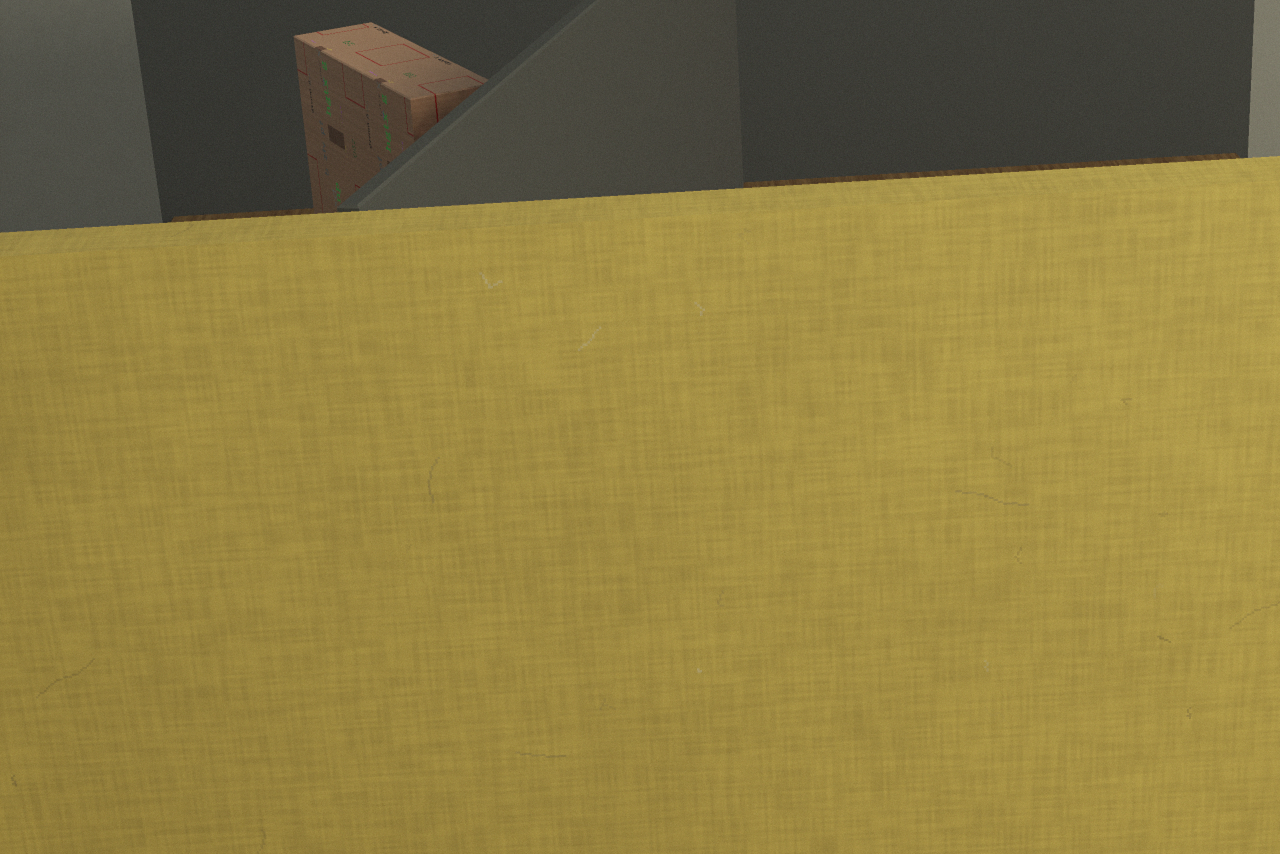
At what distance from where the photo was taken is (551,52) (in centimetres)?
101.0

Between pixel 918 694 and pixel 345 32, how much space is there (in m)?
1.057

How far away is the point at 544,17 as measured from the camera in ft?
7.452

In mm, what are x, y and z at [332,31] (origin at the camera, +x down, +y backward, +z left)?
(-270, -1631, 210)

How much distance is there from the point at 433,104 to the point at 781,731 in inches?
33.98

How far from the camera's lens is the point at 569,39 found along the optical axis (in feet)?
3.392

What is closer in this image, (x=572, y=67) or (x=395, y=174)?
(x=395, y=174)

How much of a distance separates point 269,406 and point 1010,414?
0.642 feet

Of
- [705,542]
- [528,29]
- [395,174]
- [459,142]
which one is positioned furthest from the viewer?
[528,29]

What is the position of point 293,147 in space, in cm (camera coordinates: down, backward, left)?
(-27.1, -231.8, 33.7)

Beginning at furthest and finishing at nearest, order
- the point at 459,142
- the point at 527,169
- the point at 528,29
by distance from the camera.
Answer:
the point at 528,29 → the point at 527,169 → the point at 459,142

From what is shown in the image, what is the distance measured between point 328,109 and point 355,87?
0.063m

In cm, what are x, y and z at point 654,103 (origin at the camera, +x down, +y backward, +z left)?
(-15.9, -117.4, -0.7)

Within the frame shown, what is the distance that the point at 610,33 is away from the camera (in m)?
1.094

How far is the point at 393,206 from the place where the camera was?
0.844 metres

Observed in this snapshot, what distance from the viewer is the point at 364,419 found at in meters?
0.630

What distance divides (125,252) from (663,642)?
179 mm

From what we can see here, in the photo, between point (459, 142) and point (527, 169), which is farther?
point (527, 169)

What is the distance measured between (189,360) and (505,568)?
0.102 metres

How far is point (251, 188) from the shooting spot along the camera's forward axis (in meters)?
2.334

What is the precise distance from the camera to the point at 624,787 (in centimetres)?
67.6

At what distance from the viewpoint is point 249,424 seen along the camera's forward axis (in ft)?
2.067

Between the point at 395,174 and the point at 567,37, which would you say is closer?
the point at 395,174
